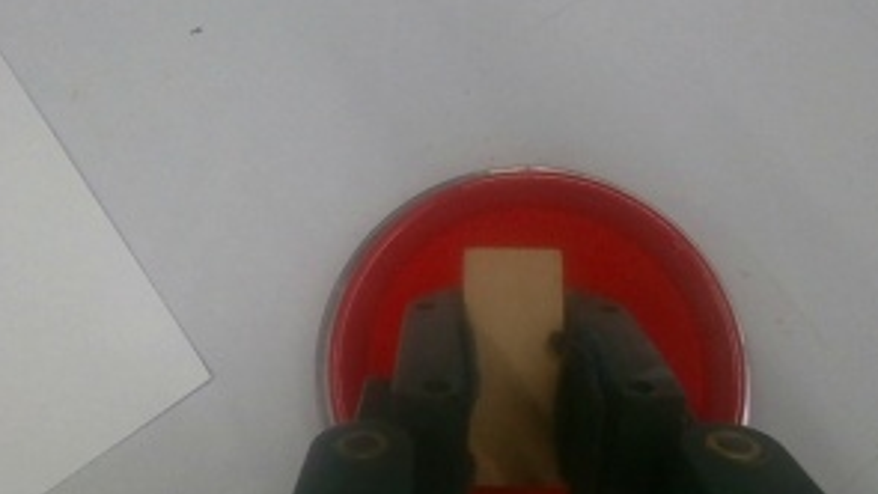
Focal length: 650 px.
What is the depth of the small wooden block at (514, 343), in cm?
9.5
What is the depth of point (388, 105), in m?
0.145
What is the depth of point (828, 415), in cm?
13.1
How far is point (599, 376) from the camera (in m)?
0.080
